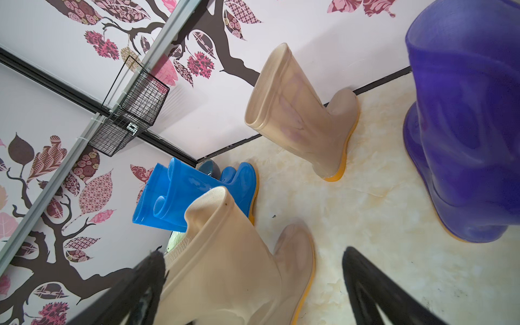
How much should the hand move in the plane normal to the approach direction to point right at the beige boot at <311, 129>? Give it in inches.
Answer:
The in-plane displacement from the gripper axis to the beige boot at <311, 129> amounts to 4.2 in right and 0.9 in down.
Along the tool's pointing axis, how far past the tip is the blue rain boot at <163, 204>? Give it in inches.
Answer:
The fingertips would draw even with the blue rain boot at <163, 204> after a forward move of 8.1 in.
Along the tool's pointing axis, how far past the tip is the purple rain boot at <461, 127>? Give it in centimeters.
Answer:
In the gripper's forward direction, the gap from the tips to the purple rain boot at <461, 127> measures 9.7 cm.
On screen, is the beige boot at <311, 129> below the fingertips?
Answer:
No.
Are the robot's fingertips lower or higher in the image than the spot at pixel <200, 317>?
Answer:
The robot's fingertips are higher in the image.
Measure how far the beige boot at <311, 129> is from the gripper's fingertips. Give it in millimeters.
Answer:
The distance from the fingertips to the beige boot at <311, 129> is 291 mm.
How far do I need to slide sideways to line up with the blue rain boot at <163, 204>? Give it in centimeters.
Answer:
The left/right displacement of the blue rain boot at <163, 204> relative to the tool tip is 17.3 cm left.
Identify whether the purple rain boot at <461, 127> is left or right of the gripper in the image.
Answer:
Compared with the jaws, the purple rain boot at <461, 127> is off to the right.
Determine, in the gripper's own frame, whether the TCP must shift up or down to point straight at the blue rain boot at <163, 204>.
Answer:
For pointing at the blue rain boot at <163, 204>, the required vertical shift in the end effector's frame is down.
